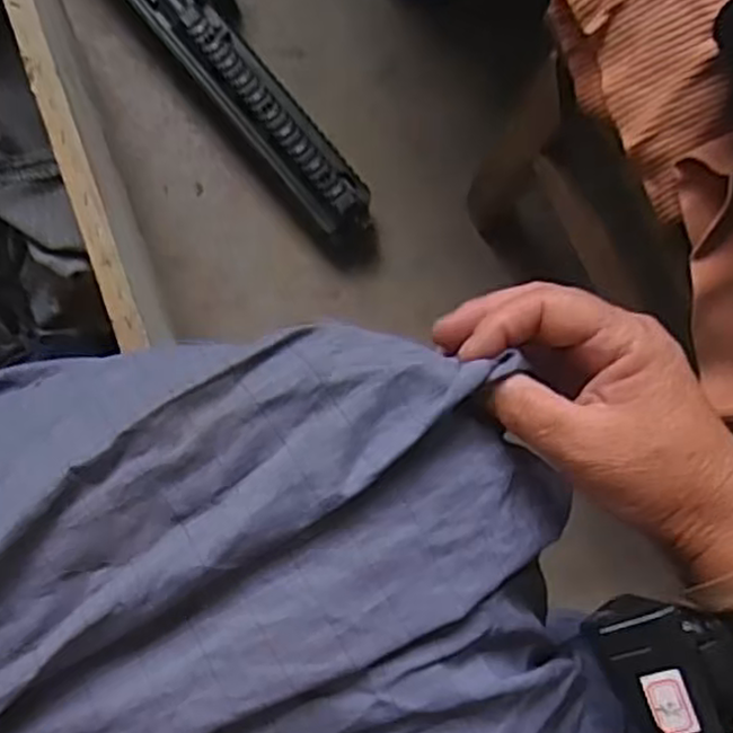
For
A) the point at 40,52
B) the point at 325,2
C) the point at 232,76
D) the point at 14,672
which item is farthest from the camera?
the point at 325,2

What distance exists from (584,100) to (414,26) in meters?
0.393

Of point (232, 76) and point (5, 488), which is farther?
point (232, 76)

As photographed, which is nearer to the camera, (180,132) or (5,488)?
(5,488)

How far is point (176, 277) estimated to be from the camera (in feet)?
2.497

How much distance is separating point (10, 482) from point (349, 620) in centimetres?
14.9

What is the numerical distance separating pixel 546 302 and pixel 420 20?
23.52 inches

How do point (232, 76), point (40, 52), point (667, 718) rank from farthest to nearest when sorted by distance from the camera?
point (232, 76) > point (40, 52) > point (667, 718)

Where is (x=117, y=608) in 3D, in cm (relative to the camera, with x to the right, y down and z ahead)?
(-9.6, 9.3, 27.9)

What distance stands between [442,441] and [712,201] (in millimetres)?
214

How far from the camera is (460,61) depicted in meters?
0.826

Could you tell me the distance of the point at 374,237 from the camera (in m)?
0.782

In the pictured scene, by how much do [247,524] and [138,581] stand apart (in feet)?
0.159

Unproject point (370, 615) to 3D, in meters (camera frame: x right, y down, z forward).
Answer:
(0.001, 0.098, 0.299)

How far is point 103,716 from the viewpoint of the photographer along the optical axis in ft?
0.941

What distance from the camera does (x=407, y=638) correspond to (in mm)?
301

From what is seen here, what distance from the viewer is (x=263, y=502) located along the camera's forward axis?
291 millimetres

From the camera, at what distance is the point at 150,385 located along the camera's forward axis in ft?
0.991

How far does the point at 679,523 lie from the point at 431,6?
0.672m

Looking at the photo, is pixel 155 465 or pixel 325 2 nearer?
pixel 155 465

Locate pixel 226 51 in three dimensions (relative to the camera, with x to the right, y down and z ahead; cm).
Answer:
(-13.3, -28.7, 74.2)

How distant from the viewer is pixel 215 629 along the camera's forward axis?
296 millimetres

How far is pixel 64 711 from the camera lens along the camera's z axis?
28.8 centimetres
